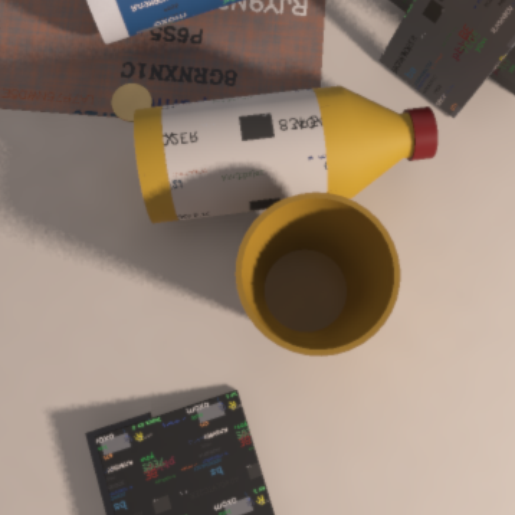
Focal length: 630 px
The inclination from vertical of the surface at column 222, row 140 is 88 deg.
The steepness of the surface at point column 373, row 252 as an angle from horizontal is 81 deg.
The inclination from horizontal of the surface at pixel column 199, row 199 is 58 deg.
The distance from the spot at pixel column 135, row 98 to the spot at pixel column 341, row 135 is 6 in.
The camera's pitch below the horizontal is 81 deg.
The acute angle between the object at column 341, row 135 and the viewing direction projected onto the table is 81 deg.
